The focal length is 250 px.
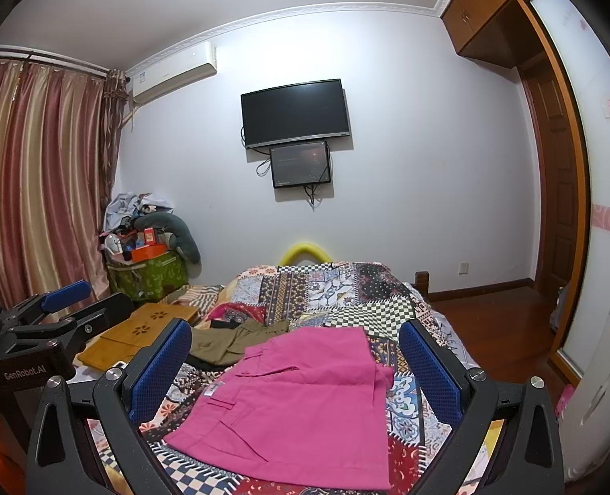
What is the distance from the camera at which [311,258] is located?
5.922 ft

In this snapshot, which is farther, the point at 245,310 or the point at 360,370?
the point at 245,310

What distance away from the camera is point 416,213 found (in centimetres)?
166.7

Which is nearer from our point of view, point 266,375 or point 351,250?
point 266,375

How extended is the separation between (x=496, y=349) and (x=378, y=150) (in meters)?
1.54

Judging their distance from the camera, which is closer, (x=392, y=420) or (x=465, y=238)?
(x=392, y=420)

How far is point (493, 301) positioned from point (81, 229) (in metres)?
3.38

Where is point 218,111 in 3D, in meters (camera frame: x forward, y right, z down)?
(1.644, -0.659, -1.069)

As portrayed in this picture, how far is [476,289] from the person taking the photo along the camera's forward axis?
173.5cm

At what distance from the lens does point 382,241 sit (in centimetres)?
174.2

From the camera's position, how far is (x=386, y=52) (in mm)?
1386

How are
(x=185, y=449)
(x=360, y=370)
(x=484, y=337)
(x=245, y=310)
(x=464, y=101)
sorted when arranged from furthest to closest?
(x=464, y=101)
(x=484, y=337)
(x=245, y=310)
(x=360, y=370)
(x=185, y=449)

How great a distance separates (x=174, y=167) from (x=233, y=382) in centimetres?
191.2

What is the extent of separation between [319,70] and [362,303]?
5.378ft

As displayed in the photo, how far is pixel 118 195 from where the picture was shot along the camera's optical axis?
1.71 metres

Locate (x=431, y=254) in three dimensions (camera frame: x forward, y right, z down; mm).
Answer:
(1727, 968, 52)

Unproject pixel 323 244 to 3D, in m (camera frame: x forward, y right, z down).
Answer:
(1.792, 0.133, -0.022)

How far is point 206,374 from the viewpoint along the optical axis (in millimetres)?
558

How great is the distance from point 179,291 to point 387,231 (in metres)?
1.43

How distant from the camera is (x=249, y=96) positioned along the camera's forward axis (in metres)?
1.52

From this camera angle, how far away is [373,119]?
154.4cm

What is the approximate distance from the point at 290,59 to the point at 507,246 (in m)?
2.33

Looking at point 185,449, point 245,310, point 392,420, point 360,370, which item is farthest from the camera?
point 245,310
